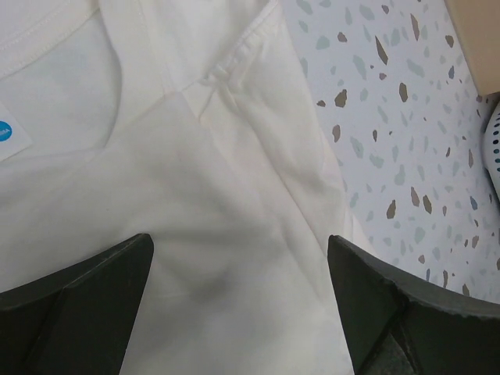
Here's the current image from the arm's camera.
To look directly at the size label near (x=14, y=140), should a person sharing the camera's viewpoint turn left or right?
left
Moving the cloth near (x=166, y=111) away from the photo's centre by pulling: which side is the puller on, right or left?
left
